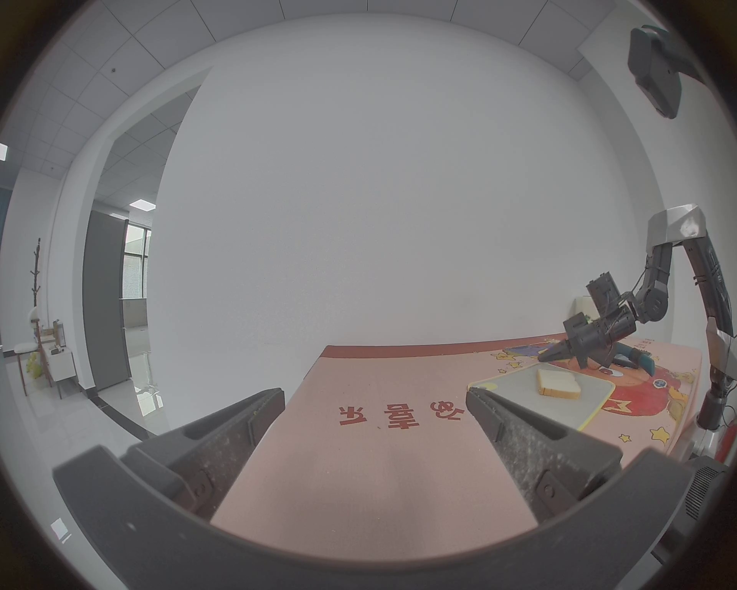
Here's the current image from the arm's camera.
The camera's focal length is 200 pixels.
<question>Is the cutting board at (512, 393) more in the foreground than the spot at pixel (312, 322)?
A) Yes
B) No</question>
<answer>A</answer>
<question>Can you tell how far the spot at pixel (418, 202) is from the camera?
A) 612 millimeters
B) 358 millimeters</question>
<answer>A</answer>
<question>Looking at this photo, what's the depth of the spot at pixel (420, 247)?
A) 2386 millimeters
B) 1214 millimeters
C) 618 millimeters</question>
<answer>C</answer>
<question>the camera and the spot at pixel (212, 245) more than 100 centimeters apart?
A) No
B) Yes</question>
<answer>A</answer>
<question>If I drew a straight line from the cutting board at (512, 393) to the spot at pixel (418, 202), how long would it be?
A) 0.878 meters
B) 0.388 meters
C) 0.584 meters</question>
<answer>C</answer>
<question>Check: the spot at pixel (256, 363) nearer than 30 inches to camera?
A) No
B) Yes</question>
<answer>B</answer>
